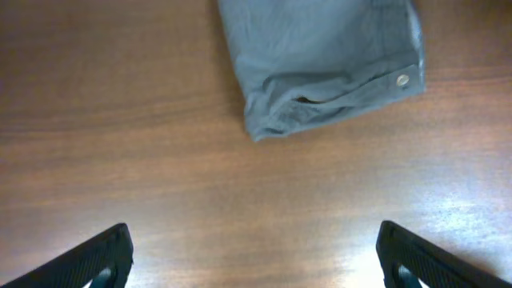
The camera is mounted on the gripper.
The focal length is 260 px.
Work out whether, in its camera frame, the gripper shifts up or down to point straight at the dark navy garment @ 328,53.
The answer is up.
Tell me which way, left or right, the TCP should go for the dark navy garment @ 328,53.
Right, as far as I can tell.
Ignoring left-right and up-down, how far ahead of the fingers along the approach axis is the dark navy garment @ 328,53?
About 312 millimetres along the axis.
